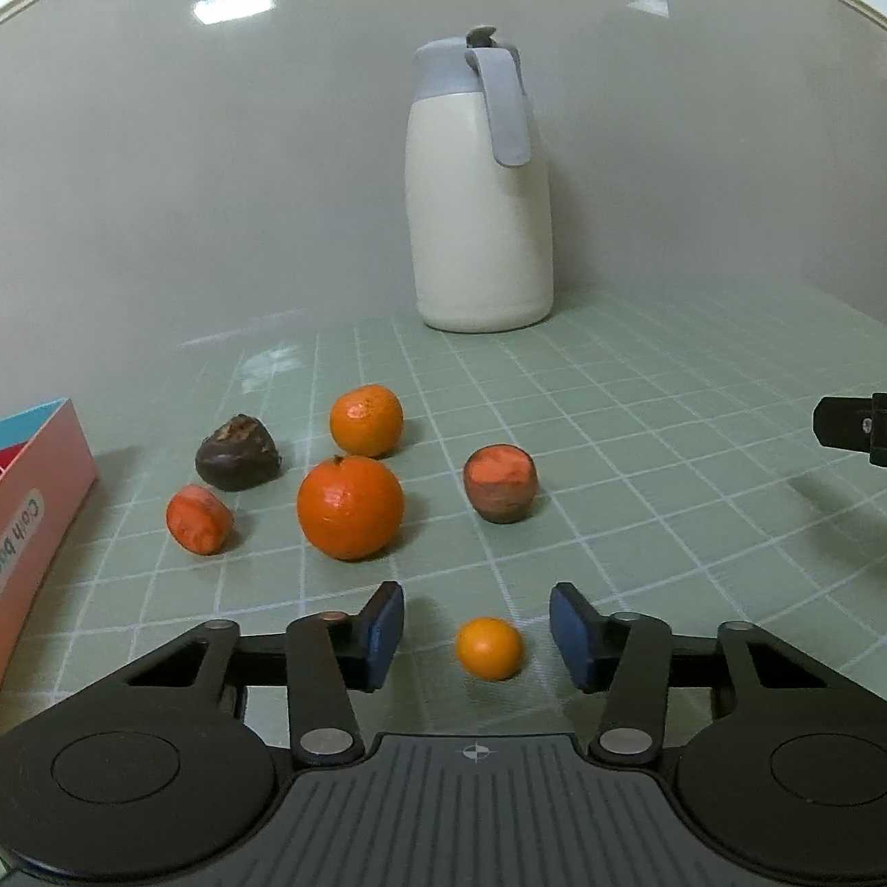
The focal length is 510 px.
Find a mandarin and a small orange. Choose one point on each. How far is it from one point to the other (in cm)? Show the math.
Mandarin: pixel (366, 420), depth ≈ 24.4 cm
Small orange: pixel (489, 649), depth ≈ 14.0 cm
Offset across the image ≈ 9.4 cm
Depth offset = 24.4 - 14.0 = 10.4 cm
Distance = sqrt(offset across the image^2 + depth offset^2) = sqrt(9.4^2 + 10.4^2) = 14.0 cm
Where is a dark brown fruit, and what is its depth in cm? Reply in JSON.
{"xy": [237, 453], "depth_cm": 23.6}
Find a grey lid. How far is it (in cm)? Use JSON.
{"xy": [445, 71], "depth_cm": 30.9}
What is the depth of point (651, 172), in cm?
49.2
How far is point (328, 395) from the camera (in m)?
0.340
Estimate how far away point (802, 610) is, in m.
0.149
